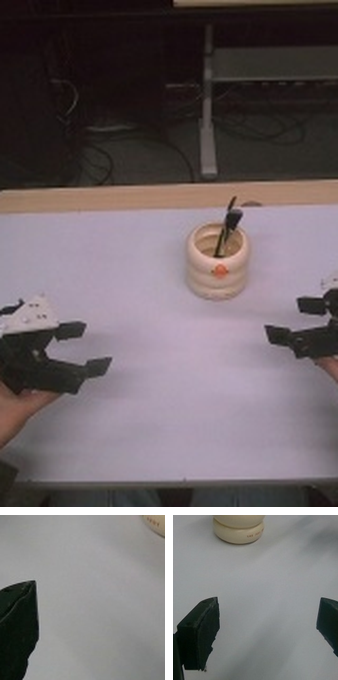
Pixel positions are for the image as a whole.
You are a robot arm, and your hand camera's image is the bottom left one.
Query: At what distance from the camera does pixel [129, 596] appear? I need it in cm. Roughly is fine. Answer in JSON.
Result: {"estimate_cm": 21}
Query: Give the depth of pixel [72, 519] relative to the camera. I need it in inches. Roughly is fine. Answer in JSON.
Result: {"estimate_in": 11}
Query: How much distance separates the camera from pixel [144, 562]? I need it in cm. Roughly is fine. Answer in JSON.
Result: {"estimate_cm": 22}
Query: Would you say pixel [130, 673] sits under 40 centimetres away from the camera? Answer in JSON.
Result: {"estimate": true}
